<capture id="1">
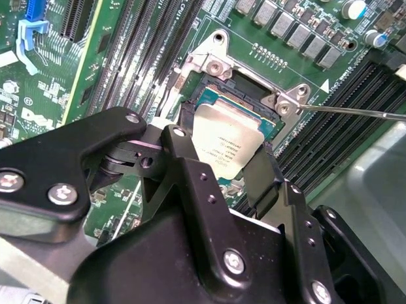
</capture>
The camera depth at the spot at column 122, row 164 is 0.104m.
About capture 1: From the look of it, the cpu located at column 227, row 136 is 0.147m from the camera.
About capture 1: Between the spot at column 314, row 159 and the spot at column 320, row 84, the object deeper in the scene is the spot at column 314, row 159.
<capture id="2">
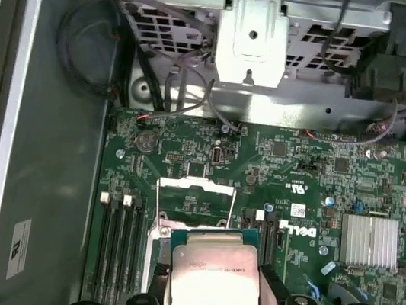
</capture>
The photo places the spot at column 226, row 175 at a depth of 0.279m.
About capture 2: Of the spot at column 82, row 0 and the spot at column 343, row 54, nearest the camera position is the spot at column 82, row 0.
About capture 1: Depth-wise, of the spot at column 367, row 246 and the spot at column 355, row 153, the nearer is the spot at column 367, row 246.
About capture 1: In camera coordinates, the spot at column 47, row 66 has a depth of 0.144m.
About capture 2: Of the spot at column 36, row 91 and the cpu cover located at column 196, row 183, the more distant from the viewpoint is the cpu cover located at column 196, row 183.
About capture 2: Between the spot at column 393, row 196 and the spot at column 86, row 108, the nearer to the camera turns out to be the spot at column 86, row 108.
